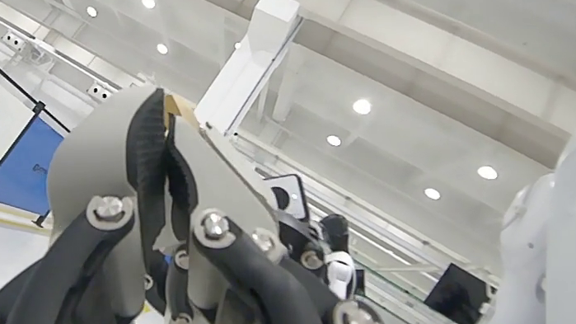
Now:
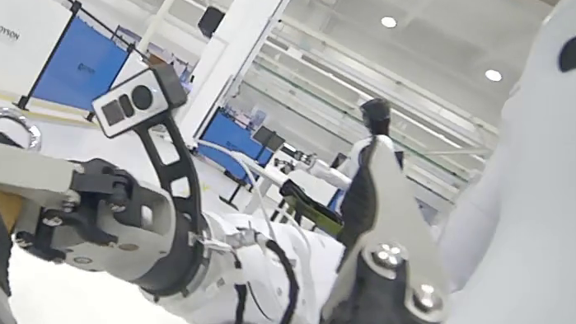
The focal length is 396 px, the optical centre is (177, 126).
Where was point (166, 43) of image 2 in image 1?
hidden
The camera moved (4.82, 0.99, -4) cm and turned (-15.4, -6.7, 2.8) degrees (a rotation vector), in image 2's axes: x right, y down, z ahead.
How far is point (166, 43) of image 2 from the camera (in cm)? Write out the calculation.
Match in image 1: hidden, so can't triangulate
Depth by eye: about 677.8 cm
